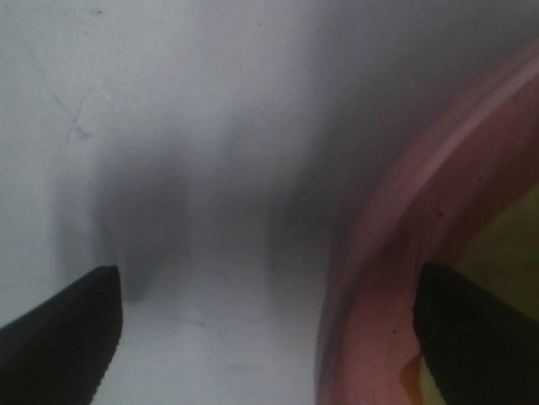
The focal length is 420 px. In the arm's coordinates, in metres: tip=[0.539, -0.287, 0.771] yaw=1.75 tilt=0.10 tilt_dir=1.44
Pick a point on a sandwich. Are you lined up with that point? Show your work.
Sandwich: at (509, 254)
Where the gripper would land: (265, 268)
Gap right in the picture ≈ 0.067 m
Gap up in the picture ≈ 0.013 m
Picture right, in the arm's axes = (cos(yaw), sin(yaw)) = (cos(1.75), sin(1.75)) = (-0.178, 0.984)
Picture up, in the arm's axes = (-sin(yaw), cos(yaw)) = (-0.984, -0.178)
Move = gap right · picture right + gap up · picture up = 0.067 · (-0.178, 0.984) + 0.013 · (-0.984, -0.178) = (-0.025, 0.064) m
Goal = tip + move = (0.539, -0.287) + (-0.025, 0.064) = (0.514, -0.223) m
Distance to move = √((-0.025)² + 0.064²) = 0.069 m
Lined up (within 0.02 m)? 0.069 ≥ 0.02, so no
